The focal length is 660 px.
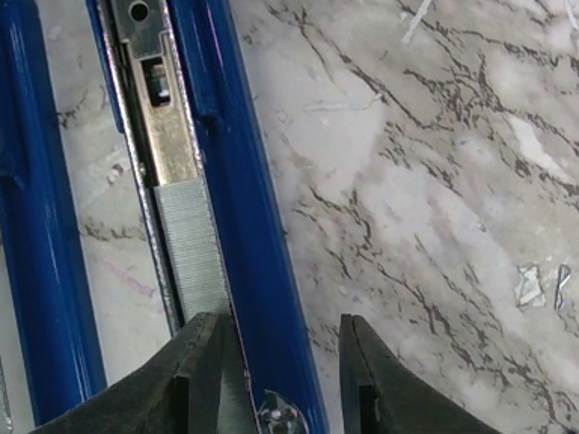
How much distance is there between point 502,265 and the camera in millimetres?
172

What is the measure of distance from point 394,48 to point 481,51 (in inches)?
0.86

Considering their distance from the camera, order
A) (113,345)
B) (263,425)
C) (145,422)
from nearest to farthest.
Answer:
(145,422), (263,425), (113,345)

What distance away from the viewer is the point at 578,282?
17.0 cm

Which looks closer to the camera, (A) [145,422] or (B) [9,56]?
(A) [145,422]

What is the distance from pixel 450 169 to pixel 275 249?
50 millimetres

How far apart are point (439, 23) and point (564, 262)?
0.070 metres

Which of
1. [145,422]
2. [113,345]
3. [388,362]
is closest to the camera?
[145,422]

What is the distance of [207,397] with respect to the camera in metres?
0.118

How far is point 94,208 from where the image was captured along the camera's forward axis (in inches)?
7.19

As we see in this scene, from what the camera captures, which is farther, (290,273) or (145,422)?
(290,273)

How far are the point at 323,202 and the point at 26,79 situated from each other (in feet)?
0.272

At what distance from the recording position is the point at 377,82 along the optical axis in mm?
169

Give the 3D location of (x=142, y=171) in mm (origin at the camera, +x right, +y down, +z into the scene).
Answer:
(-34, -10, 153)

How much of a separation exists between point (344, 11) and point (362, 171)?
1.60 inches

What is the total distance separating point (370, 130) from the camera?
0.561 feet

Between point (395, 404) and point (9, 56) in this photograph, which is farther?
point (9, 56)

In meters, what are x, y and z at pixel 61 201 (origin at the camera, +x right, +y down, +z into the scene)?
(-0.061, -0.004, 0.178)

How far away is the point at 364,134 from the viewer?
17.1 cm

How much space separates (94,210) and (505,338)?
0.387ft

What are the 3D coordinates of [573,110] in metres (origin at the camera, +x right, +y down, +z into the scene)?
(0.072, -0.027, 0.165)

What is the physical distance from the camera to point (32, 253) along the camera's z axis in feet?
0.568

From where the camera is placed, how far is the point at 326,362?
181 millimetres
